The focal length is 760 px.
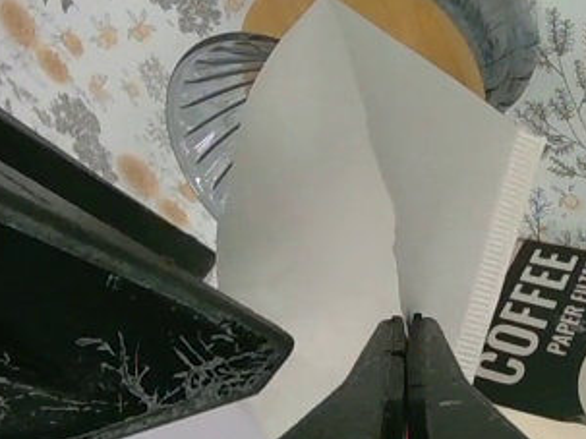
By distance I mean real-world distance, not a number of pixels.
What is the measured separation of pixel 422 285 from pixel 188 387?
5.4 cm

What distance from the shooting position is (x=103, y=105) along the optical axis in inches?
24.62

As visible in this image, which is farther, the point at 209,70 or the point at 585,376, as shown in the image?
the point at 585,376

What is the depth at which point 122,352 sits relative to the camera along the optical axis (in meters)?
0.124

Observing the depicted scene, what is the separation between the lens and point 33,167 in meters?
0.156

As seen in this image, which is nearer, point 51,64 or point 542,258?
point 542,258

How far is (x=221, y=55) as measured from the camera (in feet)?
0.953

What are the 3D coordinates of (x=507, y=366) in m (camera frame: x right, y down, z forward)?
(0.111, 0.076, 0.380)

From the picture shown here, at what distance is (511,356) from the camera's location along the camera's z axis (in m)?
0.385

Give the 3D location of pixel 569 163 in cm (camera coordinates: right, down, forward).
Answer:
(15.6, -3.2, 41.0)

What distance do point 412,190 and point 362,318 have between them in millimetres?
30

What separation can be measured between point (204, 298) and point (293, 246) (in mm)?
55

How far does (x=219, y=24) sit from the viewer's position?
50.5cm

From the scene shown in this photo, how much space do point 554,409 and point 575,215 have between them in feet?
0.420

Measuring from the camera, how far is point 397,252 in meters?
0.159

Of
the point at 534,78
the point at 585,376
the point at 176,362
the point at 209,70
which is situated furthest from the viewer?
the point at 534,78

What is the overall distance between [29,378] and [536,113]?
34.4cm

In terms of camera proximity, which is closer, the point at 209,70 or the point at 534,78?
the point at 209,70

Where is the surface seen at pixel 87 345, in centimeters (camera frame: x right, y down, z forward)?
(-3.1, 1.9, 12.1)

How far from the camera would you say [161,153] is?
2.036 feet

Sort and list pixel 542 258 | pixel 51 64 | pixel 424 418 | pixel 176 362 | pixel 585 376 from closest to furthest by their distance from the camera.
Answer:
pixel 424 418
pixel 176 362
pixel 585 376
pixel 542 258
pixel 51 64

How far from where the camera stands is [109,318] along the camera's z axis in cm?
12.0

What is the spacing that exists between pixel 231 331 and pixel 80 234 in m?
0.031
